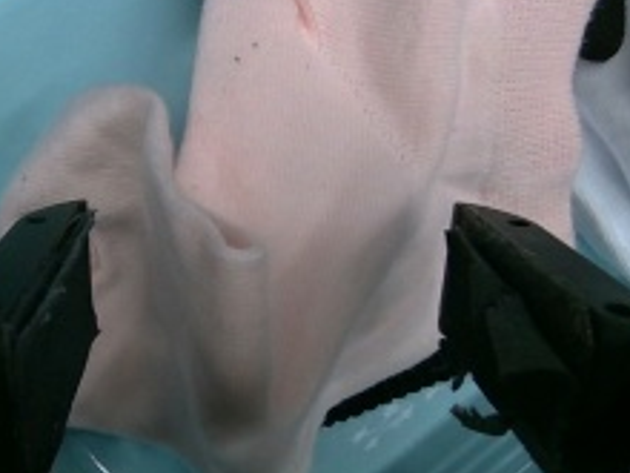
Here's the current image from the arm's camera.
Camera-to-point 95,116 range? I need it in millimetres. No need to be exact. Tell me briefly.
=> Maybe 101 mm.
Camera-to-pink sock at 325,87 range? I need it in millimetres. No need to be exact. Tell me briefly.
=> Maybe 109 mm.
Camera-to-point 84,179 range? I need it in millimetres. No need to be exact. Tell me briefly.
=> Maybe 94 mm.
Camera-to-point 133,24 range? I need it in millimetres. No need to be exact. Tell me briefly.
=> Maybe 128 mm.
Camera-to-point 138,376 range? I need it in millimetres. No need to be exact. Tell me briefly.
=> Maybe 109 mm.
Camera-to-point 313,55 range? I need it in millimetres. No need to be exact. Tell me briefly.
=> Maybe 109 mm.
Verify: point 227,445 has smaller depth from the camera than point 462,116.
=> yes
